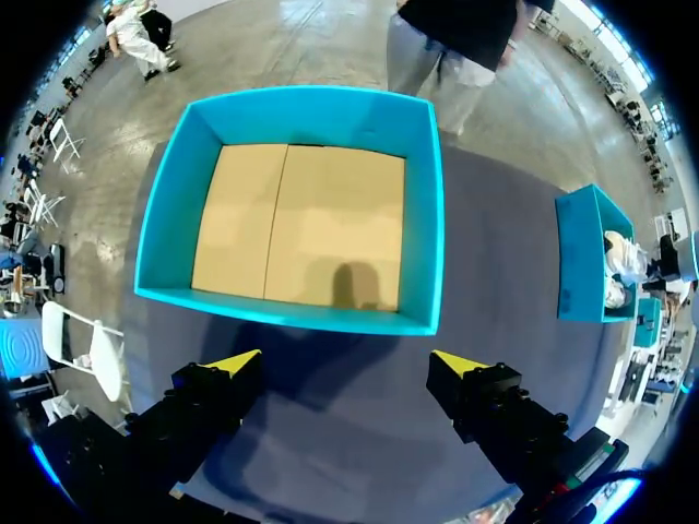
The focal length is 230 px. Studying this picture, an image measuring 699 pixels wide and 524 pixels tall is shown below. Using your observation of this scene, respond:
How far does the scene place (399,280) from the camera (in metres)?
0.355

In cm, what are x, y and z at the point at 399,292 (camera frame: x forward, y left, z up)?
(34.9, -8.0, -3.8)

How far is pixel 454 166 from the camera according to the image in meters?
0.383

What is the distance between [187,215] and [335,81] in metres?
1.574

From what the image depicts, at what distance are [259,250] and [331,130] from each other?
0.227 meters

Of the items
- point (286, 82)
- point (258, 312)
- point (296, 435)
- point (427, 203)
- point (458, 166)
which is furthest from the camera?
point (286, 82)

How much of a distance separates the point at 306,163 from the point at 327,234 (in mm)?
134

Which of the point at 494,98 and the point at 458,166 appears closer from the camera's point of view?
the point at 458,166

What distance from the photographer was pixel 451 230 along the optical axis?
0.370 m

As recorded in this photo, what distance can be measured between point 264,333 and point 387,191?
0.306 metres

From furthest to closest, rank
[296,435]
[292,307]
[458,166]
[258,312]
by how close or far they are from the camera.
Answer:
[458,166] → [296,435] → [292,307] → [258,312]

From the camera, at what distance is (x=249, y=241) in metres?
0.351

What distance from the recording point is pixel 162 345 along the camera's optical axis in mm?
331

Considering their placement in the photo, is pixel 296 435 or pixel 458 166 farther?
pixel 458 166

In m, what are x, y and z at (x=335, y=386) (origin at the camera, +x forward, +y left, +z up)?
(0.340, 0.019, -0.194)

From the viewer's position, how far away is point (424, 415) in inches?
13.38

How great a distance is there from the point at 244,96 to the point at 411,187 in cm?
28.9

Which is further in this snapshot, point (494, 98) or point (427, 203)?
point (494, 98)

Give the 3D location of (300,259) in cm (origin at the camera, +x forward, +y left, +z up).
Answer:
(35.2, 7.2, 1.3)

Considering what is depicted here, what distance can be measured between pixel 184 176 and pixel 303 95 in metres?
0.219

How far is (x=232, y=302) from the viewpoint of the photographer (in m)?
0.255

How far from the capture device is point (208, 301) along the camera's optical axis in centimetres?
22.8

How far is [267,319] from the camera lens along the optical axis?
0.211 meters
